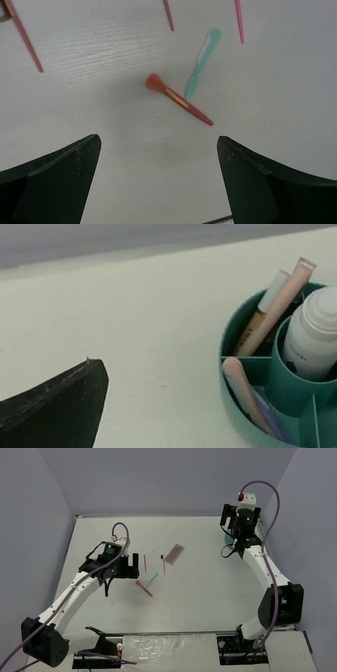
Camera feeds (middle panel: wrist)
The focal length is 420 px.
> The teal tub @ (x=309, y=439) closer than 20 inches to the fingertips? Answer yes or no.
yes
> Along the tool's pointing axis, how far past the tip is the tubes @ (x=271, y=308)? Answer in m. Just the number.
0.154
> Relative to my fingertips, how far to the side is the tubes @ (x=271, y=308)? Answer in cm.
3.8 right
